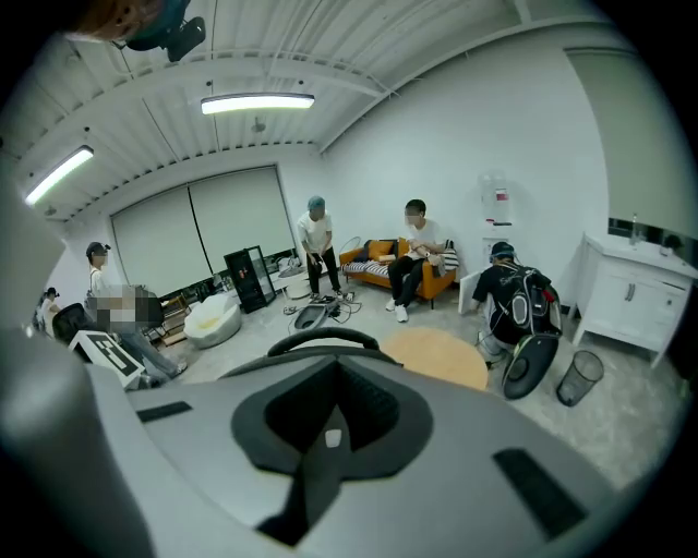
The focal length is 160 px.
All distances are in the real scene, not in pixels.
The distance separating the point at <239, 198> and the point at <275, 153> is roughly 1.0 m.
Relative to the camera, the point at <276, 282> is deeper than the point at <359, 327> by 1.1 m.
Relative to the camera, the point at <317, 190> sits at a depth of 2.9 m.
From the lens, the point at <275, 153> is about 2.4 m away.
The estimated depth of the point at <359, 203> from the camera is 2.6 m.
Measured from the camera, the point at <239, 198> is 2.4 m away.
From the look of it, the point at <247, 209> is 2.5 m from the camera.
